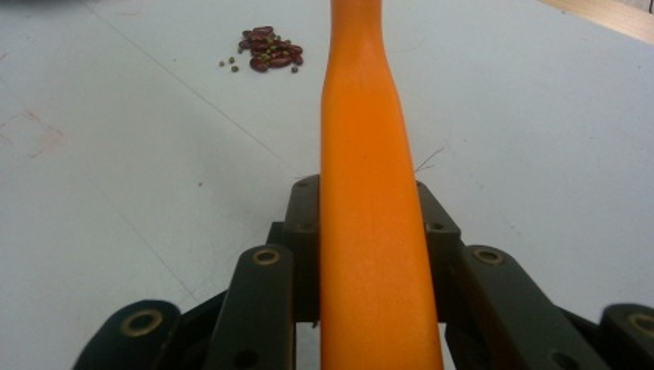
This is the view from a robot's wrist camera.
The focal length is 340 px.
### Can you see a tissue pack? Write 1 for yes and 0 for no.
0

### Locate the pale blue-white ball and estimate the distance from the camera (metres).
No pale blue-white ball in view.

